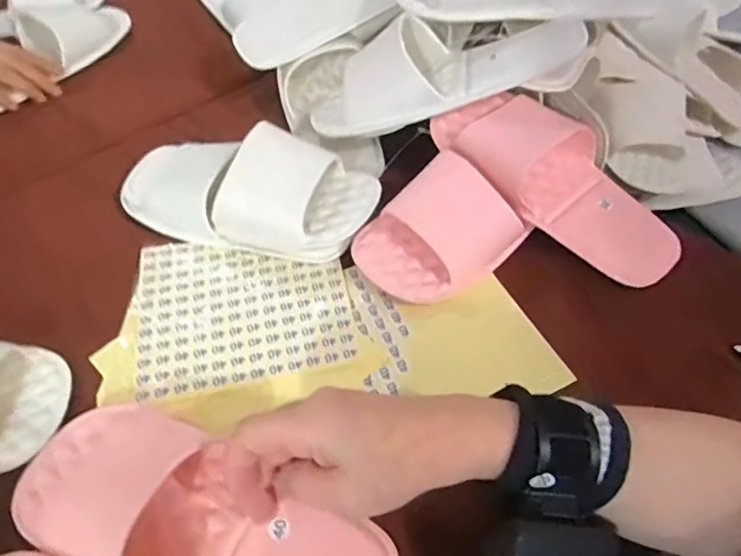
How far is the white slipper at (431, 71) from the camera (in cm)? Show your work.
Opposite edges: (311, 122), (585, 25)
Real size across the line of sight ≈ 26.6 cm
Size in the image = √((585 − 311)² + (122 − 25)²) = 291 px
Focal length ≈ 570 px
Depth = focal length × real size ÷ size in the image = 570 × 26.6 ÷ 291 = 52.1 cm
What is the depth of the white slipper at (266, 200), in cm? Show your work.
Opposite edges: (134, 166), (375, 208)
Real size across the line of sight ≈ 21.3 cm
Size in the image = √((375 − 134)² + (208 − 166)²) = 245 px
Depth = focal length × real size ÷ size in the image = 570 × 21.3 ÷ 245 = 49.6 cm
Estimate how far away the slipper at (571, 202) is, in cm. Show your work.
Opposite edges: (468, 104), (668, 272)
Real size across the line of sight ≈ 22.2 cm
Size in the image = √((668 − 468)² + (272 − 104)²) = 261 px
Depth = focal length × real size ÷ size in the image = 570 × 22.2 ÷ 261 = 48.5 cm
